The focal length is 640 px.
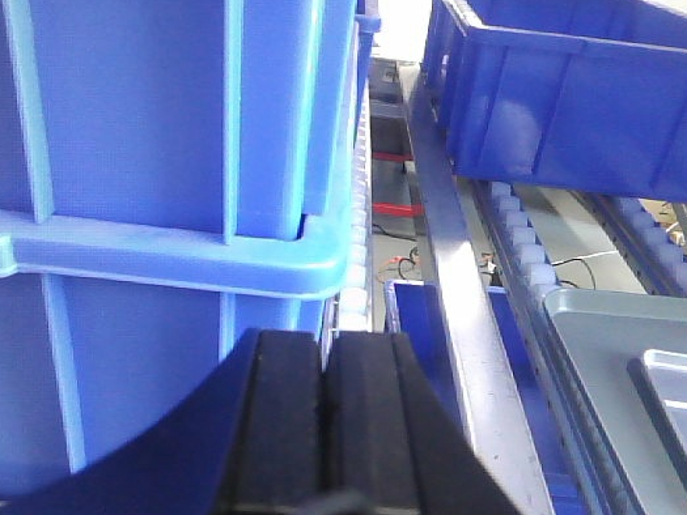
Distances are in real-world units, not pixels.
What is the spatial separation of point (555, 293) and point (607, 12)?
2.195 feet

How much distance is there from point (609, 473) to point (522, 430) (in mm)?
50

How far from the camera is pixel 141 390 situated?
279 millimetres

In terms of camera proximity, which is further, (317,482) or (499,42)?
(499,42)

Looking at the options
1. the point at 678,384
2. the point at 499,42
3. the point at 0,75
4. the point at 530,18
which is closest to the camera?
the point at 0,75

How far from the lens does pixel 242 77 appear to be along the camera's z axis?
21.9 centimetres

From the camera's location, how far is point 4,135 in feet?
0.731

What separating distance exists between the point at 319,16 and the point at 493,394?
0.291m

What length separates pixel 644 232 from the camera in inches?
29.52

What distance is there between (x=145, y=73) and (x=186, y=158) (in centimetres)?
3.2

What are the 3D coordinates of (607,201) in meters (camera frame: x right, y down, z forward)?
(0.316, -0.067, 0.802)

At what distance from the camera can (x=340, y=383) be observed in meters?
0.095

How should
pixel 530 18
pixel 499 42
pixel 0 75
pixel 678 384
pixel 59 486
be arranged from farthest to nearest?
pixel 530 18 → pixel 499 42 → pixel 678 384 → pixel 0 75 → pixel 59 486

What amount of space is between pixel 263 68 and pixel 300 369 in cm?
14.3

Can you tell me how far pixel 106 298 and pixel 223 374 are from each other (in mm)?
169

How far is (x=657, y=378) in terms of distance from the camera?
465mm

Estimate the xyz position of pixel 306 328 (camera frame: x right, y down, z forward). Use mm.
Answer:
(-15, 29, 261)

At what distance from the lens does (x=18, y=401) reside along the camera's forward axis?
28.1 centimetres

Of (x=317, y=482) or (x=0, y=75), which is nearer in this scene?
(x=317, y=482)

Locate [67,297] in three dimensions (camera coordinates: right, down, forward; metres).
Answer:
(-0.107, 0.015, 0.249)

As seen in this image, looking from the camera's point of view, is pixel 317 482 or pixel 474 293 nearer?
pixel 317 482

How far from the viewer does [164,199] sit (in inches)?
9.40

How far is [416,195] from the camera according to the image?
2.390ft
